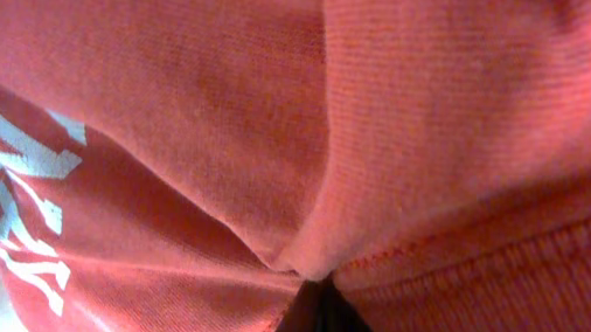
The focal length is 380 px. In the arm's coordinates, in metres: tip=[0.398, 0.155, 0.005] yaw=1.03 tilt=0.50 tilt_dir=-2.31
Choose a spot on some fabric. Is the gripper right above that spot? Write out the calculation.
Fabric: pixel (398, 120)
Spot straight below the gripper: (324, 297)
Gap right in the picture ≈ 0.016 m
Gap up in the picture ≈ 0.048 m
Picture right, in the arm's axes = (cos(yaw), sin(yaw)) = (cos(1.03), sin(1.03)) = (0.515, 0.857)
Picture up, in the arm's axes = (-sin(yaw), cos(yaw)) = (-0.857, 0.515)
Move = gap right × picture right + gap up × picture up = 0.016 × (0.515, 0.857) + 0.048 × (-0.857, 0.515) = (-0.033, 0.038) m
Goal = tip + move = (0.398, 0.155) + (-0.033, 0.038) = (0.365, 0.193) m
Distance to move = √((-0.033)² + 0.038²) = 0.050 m
Lined up (within 0.02 m)? 0.050 ≥ 0.02, so no
